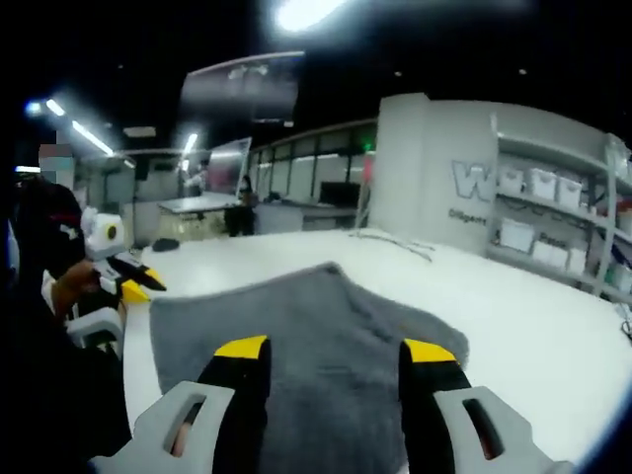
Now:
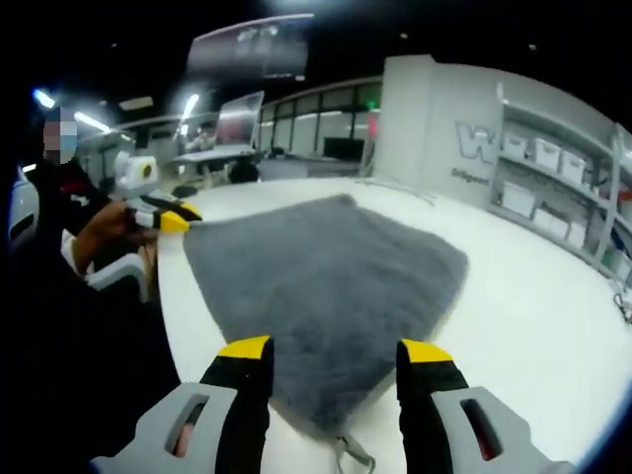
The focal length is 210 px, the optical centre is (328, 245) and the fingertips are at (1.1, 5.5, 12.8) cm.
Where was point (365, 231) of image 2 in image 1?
[350, 316]
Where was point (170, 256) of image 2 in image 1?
[135, 334]
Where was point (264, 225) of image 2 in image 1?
[235, 309]
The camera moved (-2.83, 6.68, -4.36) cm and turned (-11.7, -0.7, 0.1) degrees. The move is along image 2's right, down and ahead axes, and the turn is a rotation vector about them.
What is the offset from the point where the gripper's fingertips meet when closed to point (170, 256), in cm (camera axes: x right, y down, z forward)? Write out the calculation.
Same point in image 1: (135, 334)
Lens distortion: too large to triangulate
Estimated depth ~ 23.7 cm
Right of the camera ~ -22.6 cm
Down from the camera ~ 1.5 cm
From the fingertips = (right, down, depth) - fingertips = (-22.6, 1.5, 23.7) - (1.1, 5.5, 12.8) = (-23.7, -4.0, 10.9) cm
If I closed now, would that point be between the fingertips? no
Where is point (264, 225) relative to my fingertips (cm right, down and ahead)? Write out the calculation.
Same point in image 1: (235, 309)
Lens distortion: too large to triangulate
Estimated depth ~ 33.5 cm
Right of the camera ~ -10.7 cm
Down from the camera ~ -3.3 cm
From the fingertips = (right, down, depth) - fingertips = (-10.7, -3.3, 33.5) - (1.1, 5.5, 12.8) = (-11.8, -8.8, 20.7) cm
If I closed now, would that point be between the fingertips? no
